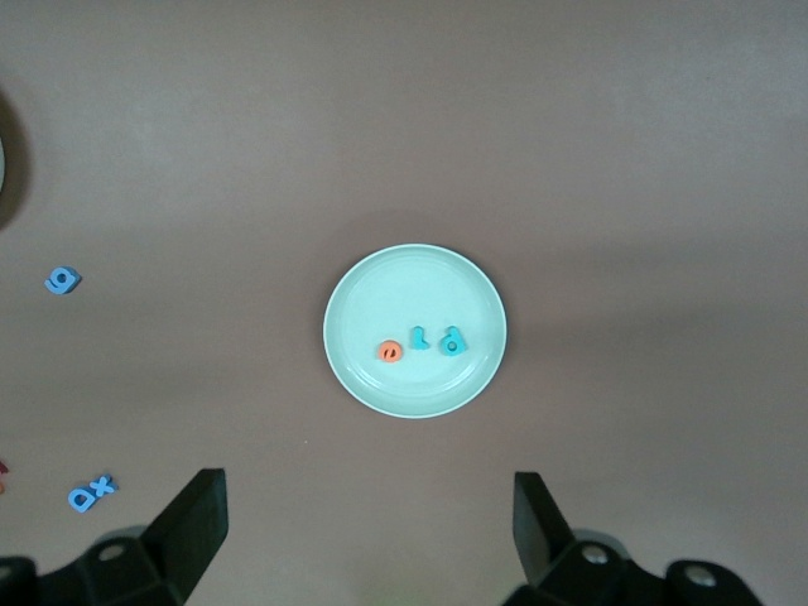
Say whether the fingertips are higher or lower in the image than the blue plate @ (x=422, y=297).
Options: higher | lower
lower
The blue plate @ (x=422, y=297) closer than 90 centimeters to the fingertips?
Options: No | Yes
Yes
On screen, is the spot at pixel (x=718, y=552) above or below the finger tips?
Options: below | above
below
